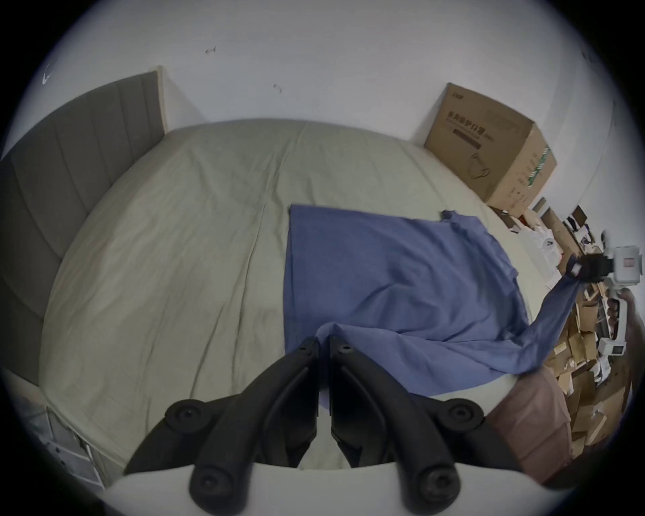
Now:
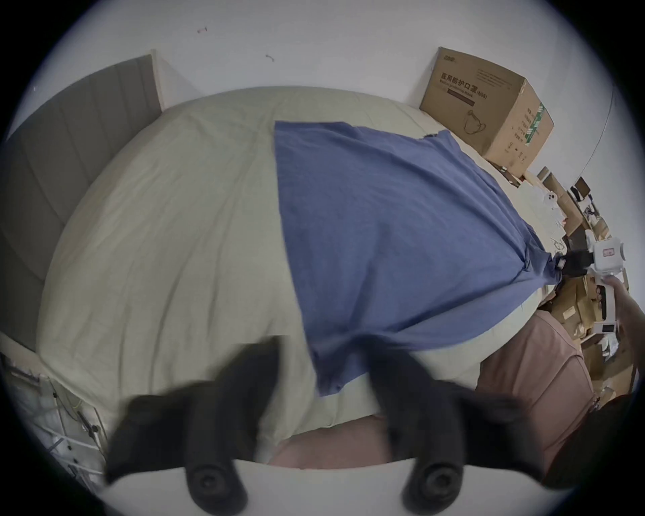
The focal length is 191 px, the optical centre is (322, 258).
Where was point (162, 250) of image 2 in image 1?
[173, 347]
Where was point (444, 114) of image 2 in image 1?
[448, 154]
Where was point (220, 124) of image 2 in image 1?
[222, 174]
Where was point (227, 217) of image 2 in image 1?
[236, 321]
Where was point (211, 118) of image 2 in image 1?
[213, 161]
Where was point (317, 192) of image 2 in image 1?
[324, 293]
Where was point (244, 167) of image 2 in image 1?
[248, 250]
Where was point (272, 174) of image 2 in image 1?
[278, 265]
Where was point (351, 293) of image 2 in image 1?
hidden
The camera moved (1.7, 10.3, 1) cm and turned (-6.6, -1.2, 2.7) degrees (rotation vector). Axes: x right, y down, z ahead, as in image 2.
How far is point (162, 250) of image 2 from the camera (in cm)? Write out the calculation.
Same point in image 1: (173, 347)
Lens distortion: too large to triangulate
Depth ≈ 17.0 cm
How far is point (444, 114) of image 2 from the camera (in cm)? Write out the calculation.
Same point in image 1: (448, 154)
Lens distortion: too large to triangulate
Depth ≈ 72.4 cm
